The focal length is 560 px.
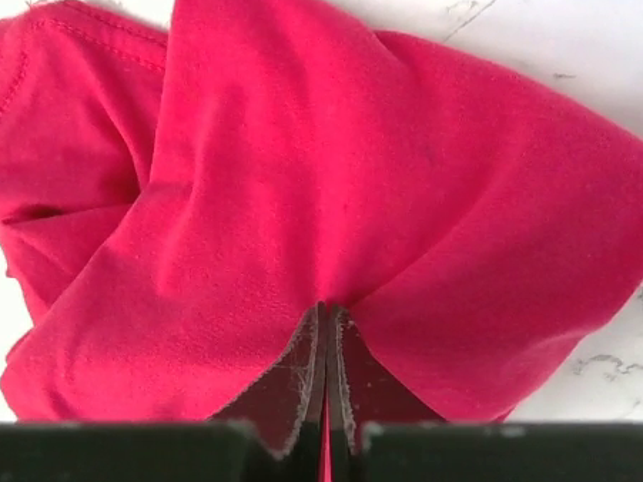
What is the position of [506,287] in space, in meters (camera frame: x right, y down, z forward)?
(0.046, 0.012, 0.137)

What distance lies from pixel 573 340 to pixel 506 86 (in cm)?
6.8

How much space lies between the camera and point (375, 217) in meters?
0.140

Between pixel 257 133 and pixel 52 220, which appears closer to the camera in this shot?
pixel 257 133

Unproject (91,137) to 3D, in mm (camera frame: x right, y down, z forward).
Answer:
(-77, -35, 188)

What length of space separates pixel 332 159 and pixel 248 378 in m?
0.062

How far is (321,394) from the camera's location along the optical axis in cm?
9.1

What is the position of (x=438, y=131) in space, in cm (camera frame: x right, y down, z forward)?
(2.9, -2.7, 14.0)

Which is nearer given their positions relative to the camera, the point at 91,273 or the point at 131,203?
the point at 91,273

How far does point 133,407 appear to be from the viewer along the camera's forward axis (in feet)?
0.509

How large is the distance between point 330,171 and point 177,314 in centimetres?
5.7

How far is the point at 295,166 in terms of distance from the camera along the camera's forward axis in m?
0.153

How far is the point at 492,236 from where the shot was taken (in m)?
0.136

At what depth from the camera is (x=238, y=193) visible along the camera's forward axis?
15.6 cm

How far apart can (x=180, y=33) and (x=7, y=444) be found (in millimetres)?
148

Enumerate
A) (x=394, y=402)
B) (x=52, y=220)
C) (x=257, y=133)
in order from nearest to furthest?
(x=394, y=402)
(x=257, y=133)
(x=52, y=220)

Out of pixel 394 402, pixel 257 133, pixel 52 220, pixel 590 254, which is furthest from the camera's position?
pixel 52 220

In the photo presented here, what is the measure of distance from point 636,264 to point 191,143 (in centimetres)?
12.4

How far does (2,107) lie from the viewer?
0.192 m

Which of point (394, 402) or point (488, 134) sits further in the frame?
point (488, 134)

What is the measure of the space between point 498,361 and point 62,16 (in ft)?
0.556

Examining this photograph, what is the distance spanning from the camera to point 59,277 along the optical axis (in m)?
0.180

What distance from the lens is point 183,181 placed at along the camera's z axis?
167 millimetres
